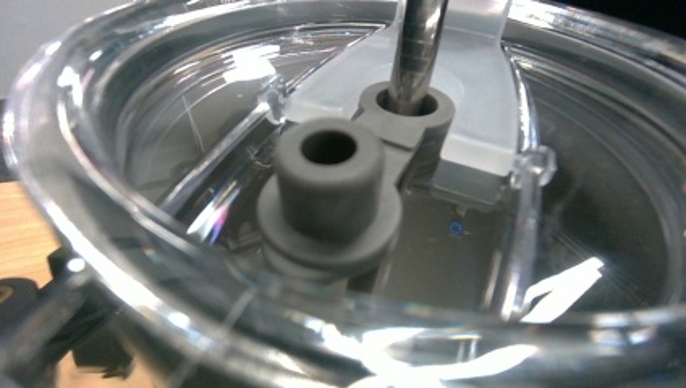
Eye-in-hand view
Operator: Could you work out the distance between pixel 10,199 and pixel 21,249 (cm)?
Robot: 7 centimeters
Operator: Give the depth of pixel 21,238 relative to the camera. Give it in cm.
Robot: 33 centimeters
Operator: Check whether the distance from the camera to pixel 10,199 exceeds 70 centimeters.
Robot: nope
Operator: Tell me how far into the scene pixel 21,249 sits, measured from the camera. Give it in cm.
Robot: 32 centimeters
